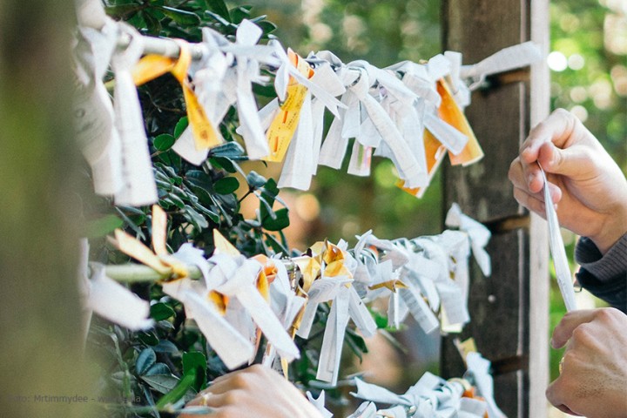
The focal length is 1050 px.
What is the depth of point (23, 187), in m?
0.840
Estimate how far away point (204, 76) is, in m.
1.040
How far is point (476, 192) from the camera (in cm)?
172.7
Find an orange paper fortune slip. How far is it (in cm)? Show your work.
Pixel: (288, 111)
Edges: (273, 161), (303, 59)
Span in pixels = sqrt((303 - 273)**2 + (161 - 59)**2) = 106 px
True span ~ 12.0 cm
Depth = focal length * true span / span in pixels = 1050 * 12.0 / 106 = 118.9 cm
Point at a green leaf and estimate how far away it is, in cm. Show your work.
Pixel: (181, 16)
Edges: (160, 9), (199, 23)
Span in pixels = sqrt((199 - 160)**2 + (23 - 9)**2) = 41 px
True span ~ 5.0 cm
Depth = focal length * true span / span in pixels = 1050 * 5.0 / 41 = 128.0 cm
